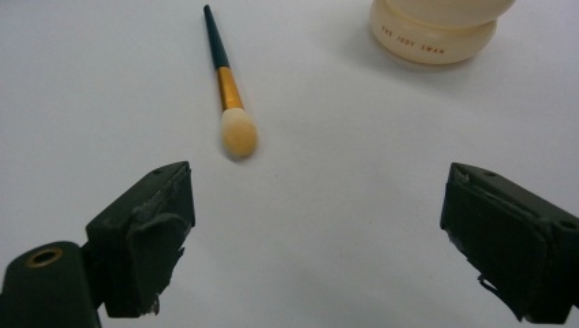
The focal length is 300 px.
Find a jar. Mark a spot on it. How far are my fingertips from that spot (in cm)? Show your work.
Where the fingertips would meet: pixel (312, 181), depth ≈ 11.2 cm
Jar: pixel (439, 30), depth ≈ 22.1 cm
Forward = object depth - fingertip depth = 22.1 - 11.2 = 10.9 cm
Right of the fingertips ≈ 10.4 cm
Down from the fingertips ≈ -10.6 cm
Distance = √(forward² + right² + down²) = √(10.9² + 10.4² + (-10.6)²) = 18.4 cm
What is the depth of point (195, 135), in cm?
21.1
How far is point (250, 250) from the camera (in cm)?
16.6
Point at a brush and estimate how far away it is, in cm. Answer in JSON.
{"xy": [227, 85], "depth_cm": 22.4}
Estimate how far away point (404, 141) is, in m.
0.207
